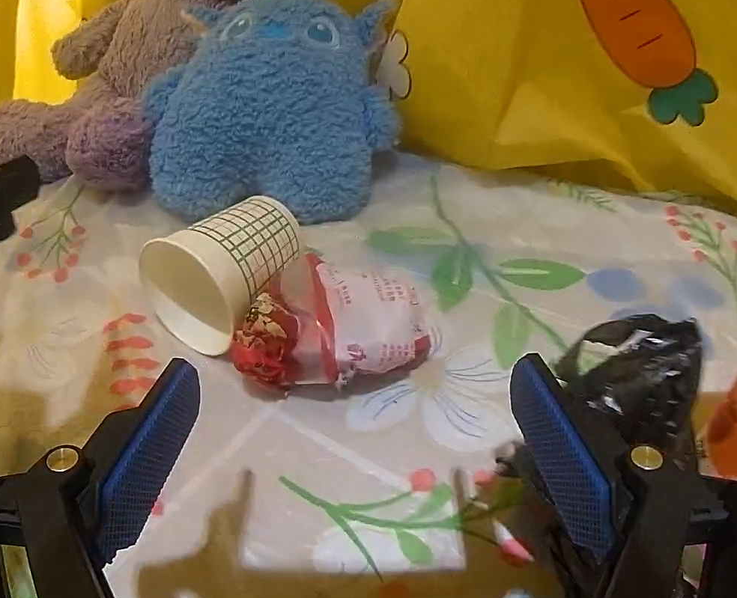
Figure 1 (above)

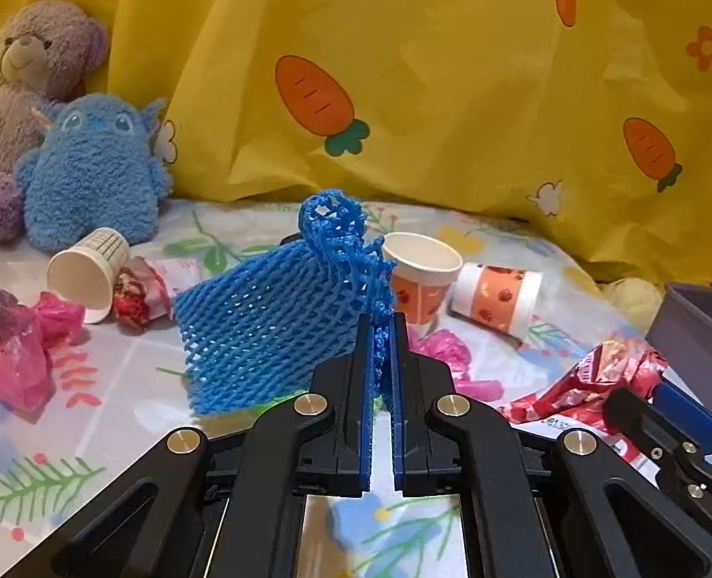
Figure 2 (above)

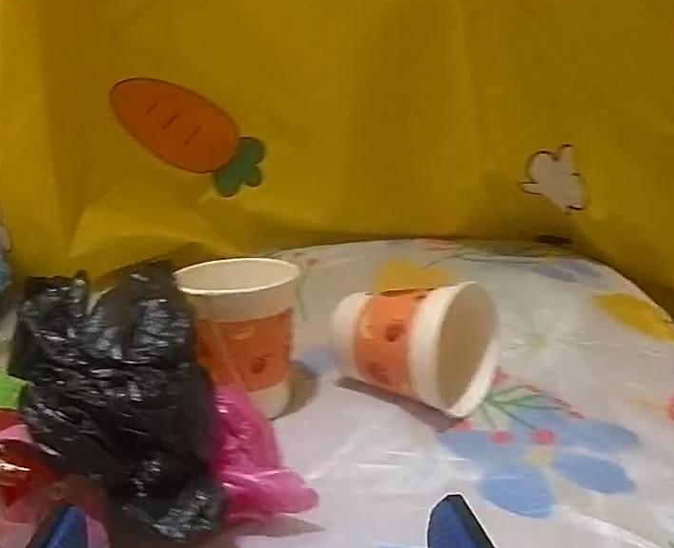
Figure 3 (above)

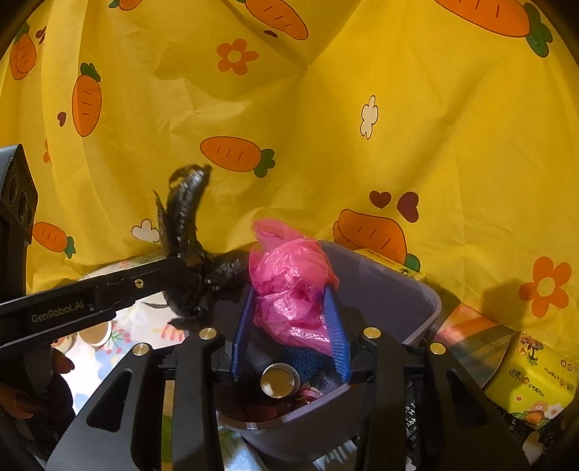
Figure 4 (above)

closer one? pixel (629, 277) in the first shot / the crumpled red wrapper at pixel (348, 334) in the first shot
The crumpled red wrapper at pixel (348, 334) in the first shot.
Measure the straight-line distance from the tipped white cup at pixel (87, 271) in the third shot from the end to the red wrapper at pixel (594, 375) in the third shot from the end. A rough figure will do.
They're about 14 inches apart.
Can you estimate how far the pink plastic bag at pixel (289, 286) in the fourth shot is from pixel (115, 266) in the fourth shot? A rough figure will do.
I'd say 20 inches.
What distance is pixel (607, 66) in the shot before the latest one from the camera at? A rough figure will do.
About 18 inches from the camera.
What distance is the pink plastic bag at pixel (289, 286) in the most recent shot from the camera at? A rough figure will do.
Roughly 4 inches.
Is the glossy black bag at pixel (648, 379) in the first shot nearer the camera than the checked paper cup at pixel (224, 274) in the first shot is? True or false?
True
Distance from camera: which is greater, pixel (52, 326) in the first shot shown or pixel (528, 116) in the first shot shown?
My answer is pixel (528, 116) in the first shot shown.
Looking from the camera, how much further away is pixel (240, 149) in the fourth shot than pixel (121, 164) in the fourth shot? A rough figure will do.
Pixel (240, 149) in the fourth shot is farther by 5 inches.
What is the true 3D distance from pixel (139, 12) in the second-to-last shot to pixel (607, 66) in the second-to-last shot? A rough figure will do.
I get 17 inches.
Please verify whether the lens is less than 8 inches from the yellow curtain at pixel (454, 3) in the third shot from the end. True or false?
False
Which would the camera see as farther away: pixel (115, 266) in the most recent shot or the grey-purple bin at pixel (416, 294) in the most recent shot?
My answer is pixel (115, 266) in the most recent shot.
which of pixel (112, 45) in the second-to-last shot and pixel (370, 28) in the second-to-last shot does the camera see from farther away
Pixel (112, 45) in the second-to-last shot lies farther out.
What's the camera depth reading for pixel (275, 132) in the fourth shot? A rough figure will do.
The camera is 18 inches from pixel (275, 132) in the fourth shot.
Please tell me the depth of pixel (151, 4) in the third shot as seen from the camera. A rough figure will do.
It's about 20 inches away.
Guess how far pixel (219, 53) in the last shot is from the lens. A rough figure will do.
13 inches.
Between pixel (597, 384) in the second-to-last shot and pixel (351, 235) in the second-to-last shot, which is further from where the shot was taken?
Farther: pixel (351, 235) in the second-to-last shot
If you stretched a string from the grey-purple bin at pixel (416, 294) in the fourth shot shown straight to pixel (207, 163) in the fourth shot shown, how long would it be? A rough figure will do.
approx 18 inches
